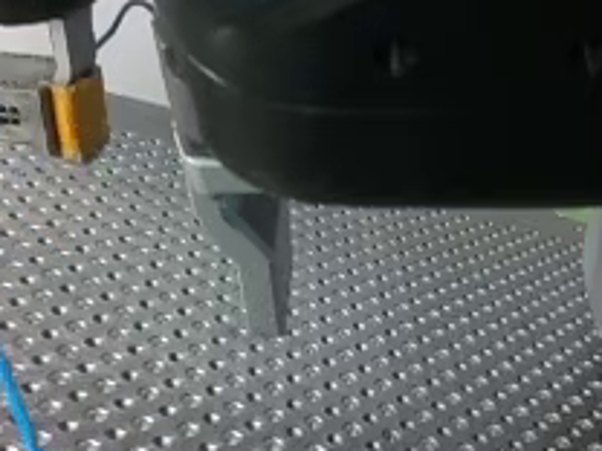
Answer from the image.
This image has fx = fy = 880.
Give me the depth of the spot at pixel (314, 446). about 41.9cm
The spot at pixel (314, 446) from the spot at pixel (565, 328), distance? about 23.7cm
Report the depth value at the spot at pixel (337, 36). about 7.9cm
How distant is the spot at pixel (342, 119) from the spot at pixel (311, 111)? about 0.3cm
Estimate the camera's range to the spot at pixel (342, 119). about 8.6cm
which is nearer, the spot at pixel (73, 36) or the spot at pixel (565, 328) the spot at pixel (73, 36)
Tell me the distance between the camera and the spot at pixel (600, 409). about 50.7cm
Estimate the true distance between the spot at pixel (73, 36) and the spot at pixel (600, 409). about 36.5cm
